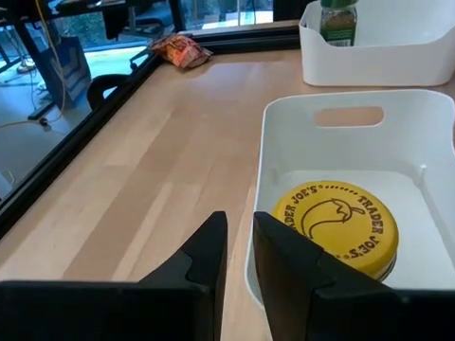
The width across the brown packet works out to 6.0 cm.
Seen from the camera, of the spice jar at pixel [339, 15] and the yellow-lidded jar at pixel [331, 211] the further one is the spice jar.
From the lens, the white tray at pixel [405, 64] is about 37.4 cm away.
